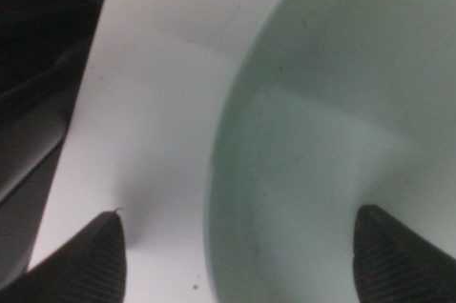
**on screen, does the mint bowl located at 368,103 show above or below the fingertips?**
Above

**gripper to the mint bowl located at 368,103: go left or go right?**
Right

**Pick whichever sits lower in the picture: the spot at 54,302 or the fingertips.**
The spot at 54,302

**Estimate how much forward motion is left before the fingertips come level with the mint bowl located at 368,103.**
1.2cm

